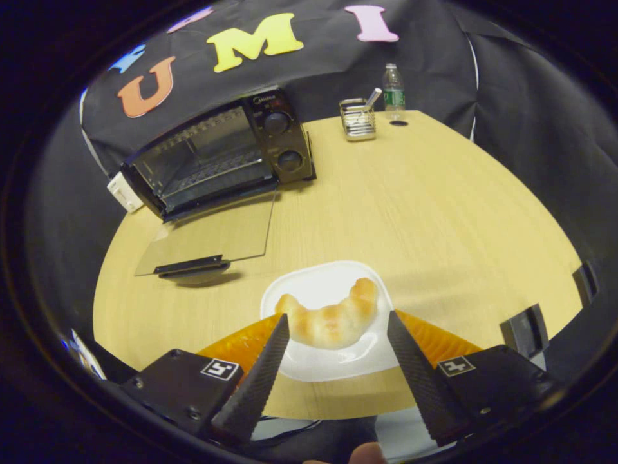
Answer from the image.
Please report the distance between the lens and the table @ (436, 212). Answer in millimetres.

252 millimetres

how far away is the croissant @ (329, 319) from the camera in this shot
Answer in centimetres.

17.4 centimetres

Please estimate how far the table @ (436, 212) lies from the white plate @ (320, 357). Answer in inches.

10.1 inches

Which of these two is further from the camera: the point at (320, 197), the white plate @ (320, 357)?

the point at (320, 197)

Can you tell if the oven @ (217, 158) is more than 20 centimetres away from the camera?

yes

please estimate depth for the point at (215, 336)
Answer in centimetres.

21.0 centimetres

